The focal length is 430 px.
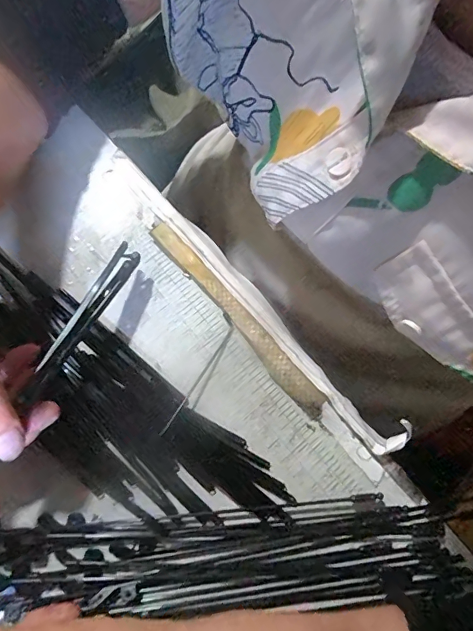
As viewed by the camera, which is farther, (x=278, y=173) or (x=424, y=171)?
(x=278, y=173)

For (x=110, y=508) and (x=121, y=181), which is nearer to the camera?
(x=110, y=508)

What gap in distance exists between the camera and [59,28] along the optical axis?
0.275 m

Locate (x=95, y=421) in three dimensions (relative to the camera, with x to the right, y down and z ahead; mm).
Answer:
(-77, 58, 235)

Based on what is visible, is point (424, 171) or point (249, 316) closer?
point (424, 171)

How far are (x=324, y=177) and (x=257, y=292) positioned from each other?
79mm

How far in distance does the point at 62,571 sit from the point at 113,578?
0.026 meters

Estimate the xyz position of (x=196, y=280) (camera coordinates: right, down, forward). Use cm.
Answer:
(-2.4, -2.1, 25.7)

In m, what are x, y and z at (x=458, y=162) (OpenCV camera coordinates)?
(0.088, -0.061, 0.171)

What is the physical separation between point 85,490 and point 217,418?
3.06 inches

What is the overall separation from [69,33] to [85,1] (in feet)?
0.071

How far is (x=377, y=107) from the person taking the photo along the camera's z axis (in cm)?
17.0

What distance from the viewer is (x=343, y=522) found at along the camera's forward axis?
8.79 inches

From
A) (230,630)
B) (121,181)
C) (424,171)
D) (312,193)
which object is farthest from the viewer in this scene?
(121,181)

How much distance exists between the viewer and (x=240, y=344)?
0.816ft

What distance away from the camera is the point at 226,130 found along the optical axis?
0.422 m

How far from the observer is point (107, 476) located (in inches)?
9.02

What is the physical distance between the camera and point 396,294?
9.04 inches

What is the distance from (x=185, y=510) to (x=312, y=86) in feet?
0.734

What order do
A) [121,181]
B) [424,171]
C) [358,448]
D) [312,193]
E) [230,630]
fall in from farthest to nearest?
[121,181]
[358,448]
[312,193]
[424,171]
[230,630]

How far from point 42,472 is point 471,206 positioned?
246 millimetres

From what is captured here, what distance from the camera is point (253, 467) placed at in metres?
0.231

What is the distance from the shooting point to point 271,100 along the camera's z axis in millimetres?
233
